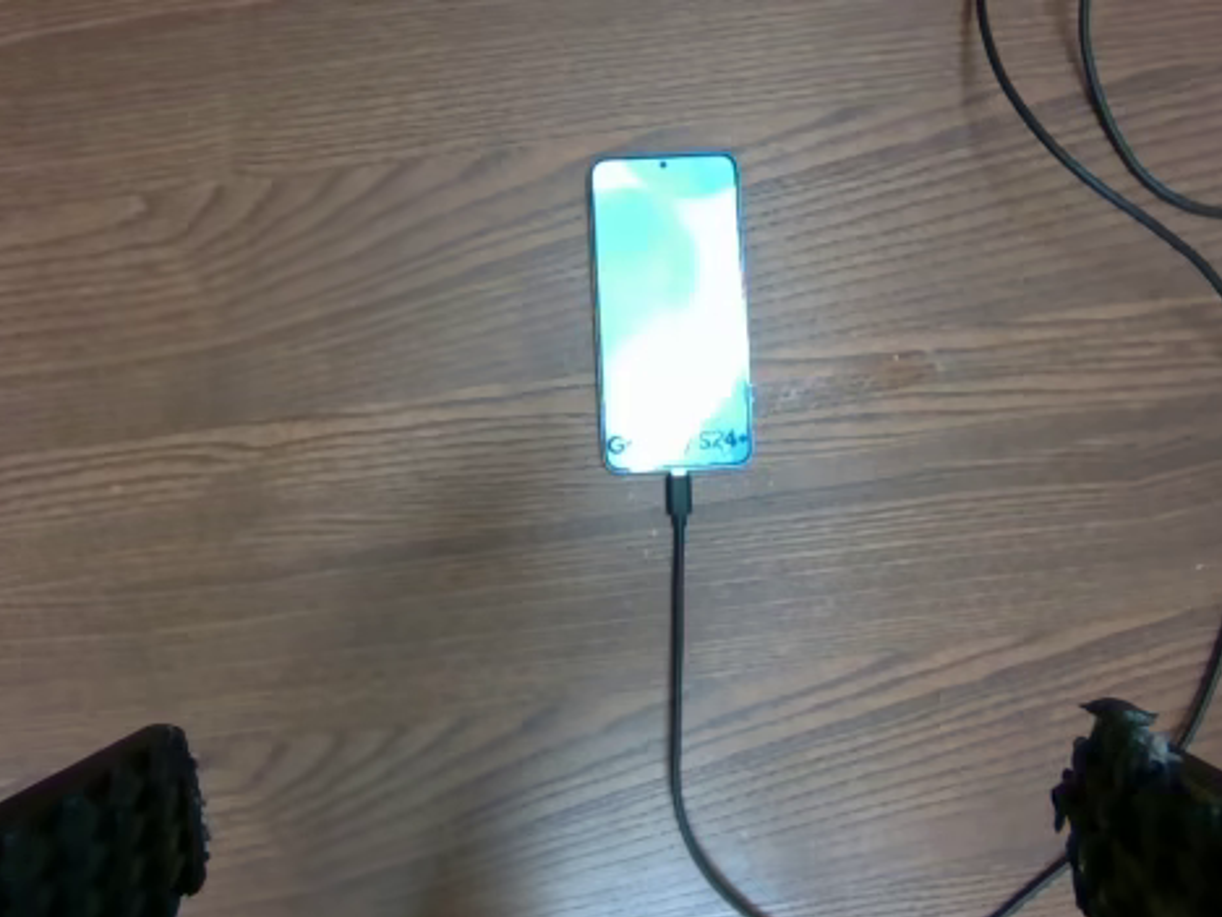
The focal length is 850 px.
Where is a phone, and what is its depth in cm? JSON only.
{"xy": [669, 312], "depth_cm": 42.5}
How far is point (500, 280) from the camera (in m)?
0.43
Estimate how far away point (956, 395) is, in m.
0.44
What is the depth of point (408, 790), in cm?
43.3
